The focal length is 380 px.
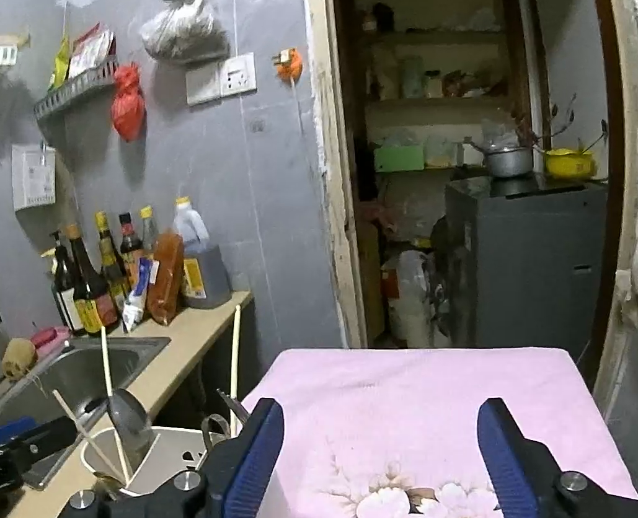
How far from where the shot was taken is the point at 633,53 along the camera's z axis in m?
0.55

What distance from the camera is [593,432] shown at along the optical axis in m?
0.32

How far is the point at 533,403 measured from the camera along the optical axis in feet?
1.29

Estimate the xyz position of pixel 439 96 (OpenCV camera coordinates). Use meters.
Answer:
(0.599, -0.875, 1.812)

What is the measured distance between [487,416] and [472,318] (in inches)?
48.72

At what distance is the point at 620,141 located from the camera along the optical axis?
66.2 cm

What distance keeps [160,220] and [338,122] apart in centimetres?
49.0

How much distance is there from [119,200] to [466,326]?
124.2cm

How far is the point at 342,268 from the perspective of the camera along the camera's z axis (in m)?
0.86

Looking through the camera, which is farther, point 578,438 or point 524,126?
point 524,126

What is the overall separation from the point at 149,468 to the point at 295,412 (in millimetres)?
223

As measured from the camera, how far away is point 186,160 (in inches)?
33.11

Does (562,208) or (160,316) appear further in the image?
(562,208)

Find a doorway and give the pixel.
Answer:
(474,150)

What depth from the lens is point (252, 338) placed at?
3.115 feet

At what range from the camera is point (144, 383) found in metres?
0.57

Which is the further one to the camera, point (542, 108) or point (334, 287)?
point (542, 108)

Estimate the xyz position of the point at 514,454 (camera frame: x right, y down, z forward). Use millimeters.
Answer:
(46, 46, 74)
